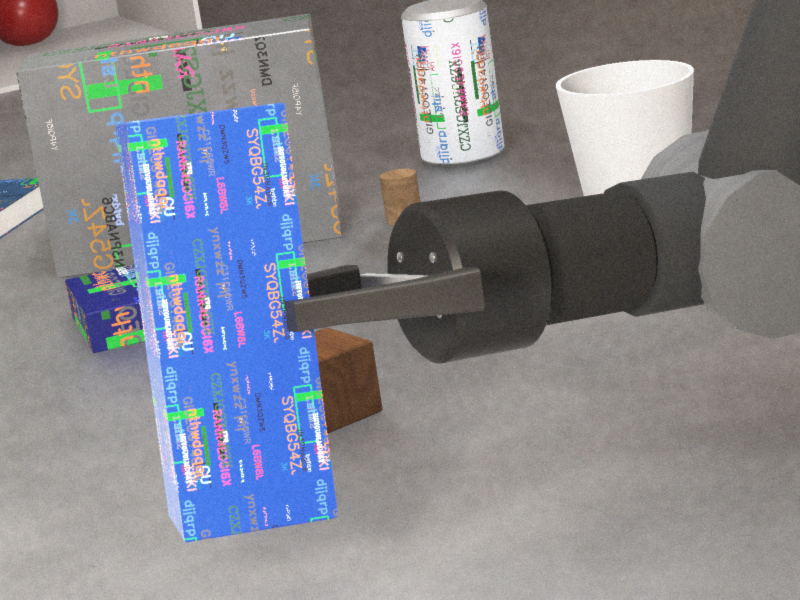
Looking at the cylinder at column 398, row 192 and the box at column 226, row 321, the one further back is the cylinder.
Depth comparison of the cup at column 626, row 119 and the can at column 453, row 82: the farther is the can.
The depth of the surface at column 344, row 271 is one hundred three centimetres.
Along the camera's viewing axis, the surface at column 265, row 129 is ninety-one centimetres out.
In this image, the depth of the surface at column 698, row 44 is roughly one hundred ninety-three centimetres.
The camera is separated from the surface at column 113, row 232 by one hundred fifty centimetres.
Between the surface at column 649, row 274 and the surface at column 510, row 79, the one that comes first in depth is the surface at column 649, row 274.
